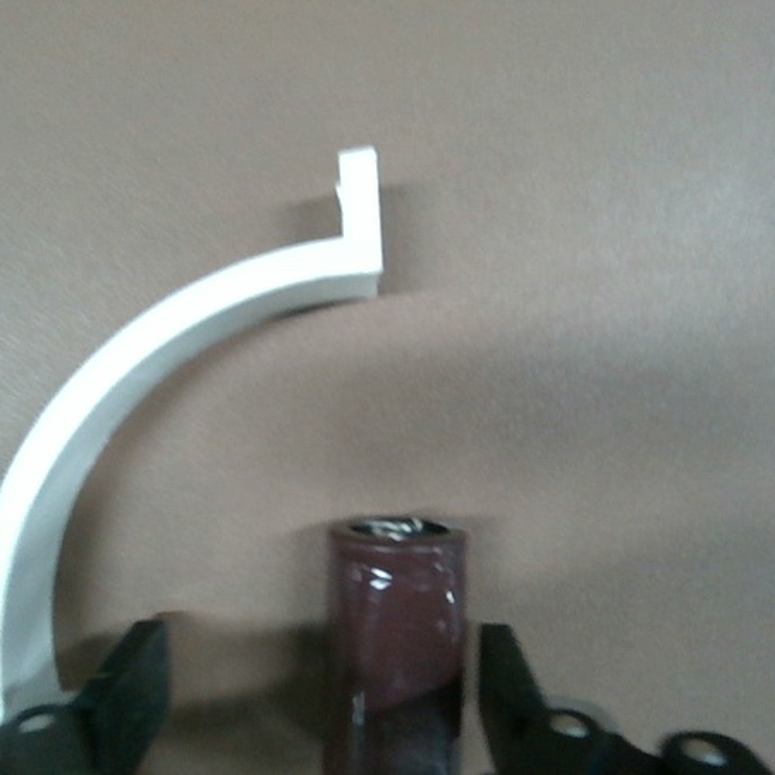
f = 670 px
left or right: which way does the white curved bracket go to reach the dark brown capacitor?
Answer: Right.
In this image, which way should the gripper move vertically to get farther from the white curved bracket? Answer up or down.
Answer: Down.
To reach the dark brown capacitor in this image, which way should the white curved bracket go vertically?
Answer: Down.
